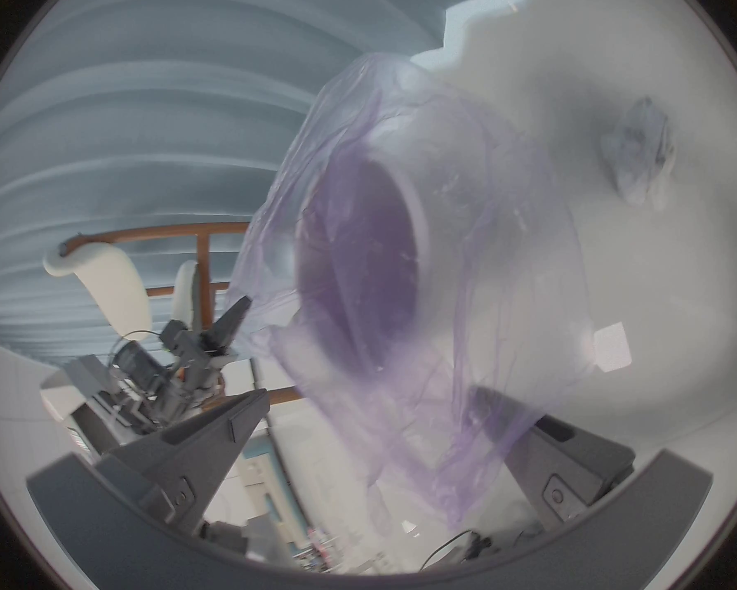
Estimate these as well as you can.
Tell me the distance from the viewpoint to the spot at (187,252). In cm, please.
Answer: 58.9
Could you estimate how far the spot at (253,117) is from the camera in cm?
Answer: 35.6
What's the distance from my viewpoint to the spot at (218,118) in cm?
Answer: 31.4
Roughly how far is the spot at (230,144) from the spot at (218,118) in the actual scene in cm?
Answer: 6.7
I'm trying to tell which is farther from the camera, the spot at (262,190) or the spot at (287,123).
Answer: spot at (262,190)
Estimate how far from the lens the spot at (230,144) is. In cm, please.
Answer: 35.9
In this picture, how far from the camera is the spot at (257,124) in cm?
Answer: 36.9
